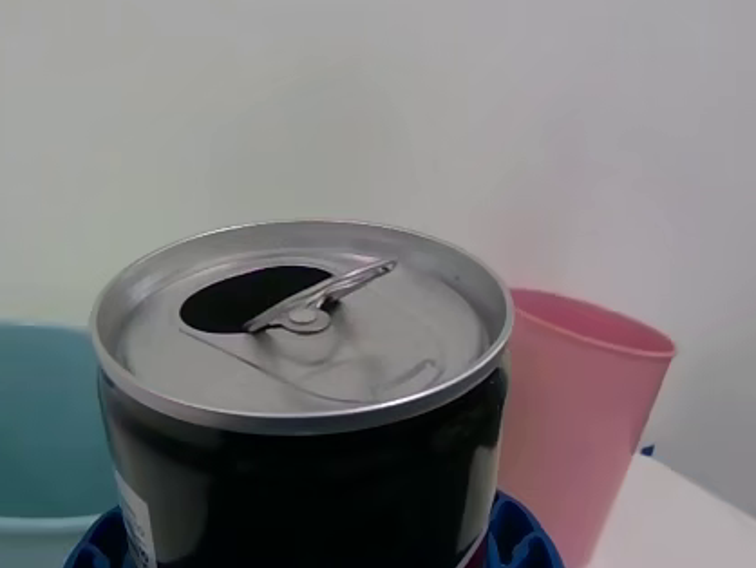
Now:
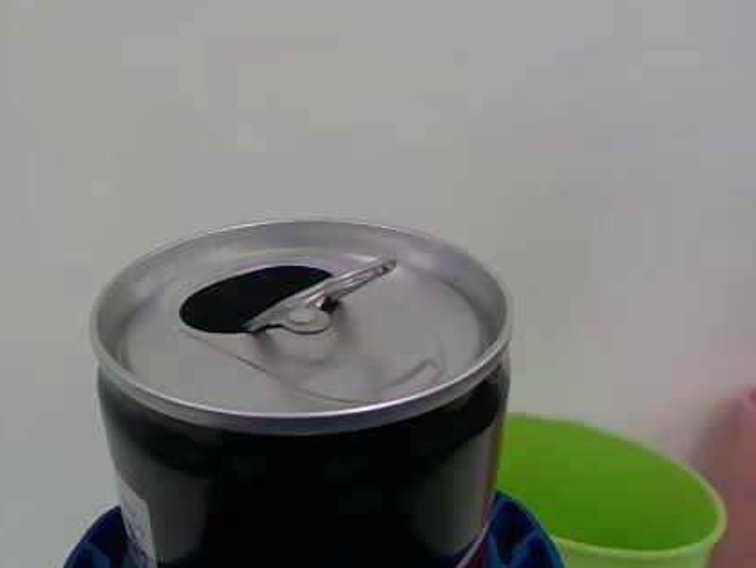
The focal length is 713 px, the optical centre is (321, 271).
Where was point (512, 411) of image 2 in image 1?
hidden
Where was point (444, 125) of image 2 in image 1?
[248, 1]
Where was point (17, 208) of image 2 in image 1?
out of view
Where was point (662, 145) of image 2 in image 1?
[445, 60]
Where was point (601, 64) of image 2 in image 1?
out of view
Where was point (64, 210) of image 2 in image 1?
out of view
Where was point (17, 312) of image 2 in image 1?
out of view
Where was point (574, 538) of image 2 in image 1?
hidden
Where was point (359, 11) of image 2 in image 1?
out of view
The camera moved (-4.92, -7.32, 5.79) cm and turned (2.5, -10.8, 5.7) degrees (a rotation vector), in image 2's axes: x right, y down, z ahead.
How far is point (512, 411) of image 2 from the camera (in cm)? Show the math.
In image 1: hidden, so can't triangulate
Estimated depth ≈ 51.0 cm
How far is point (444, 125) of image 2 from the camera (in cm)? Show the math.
In image 1: (248, 1)
Lens distortion: small
Corrected for the turn = (248, 1) rotated by (-2.5, 10.8, -5.7) degrees = (358, 39)
Parallax in x = 358 - 444 = -86 px
Pixels from centre = 358 - 321 = 37 px
Depth = (focal length × move right - pixels from centre × move ahead) / parallax = (713 × (-4.92) - 37 × 5.79) / (-86) = (-3507.96 - 214.23) / (-86) = -3722.19 / (-86) = 43.3 cm
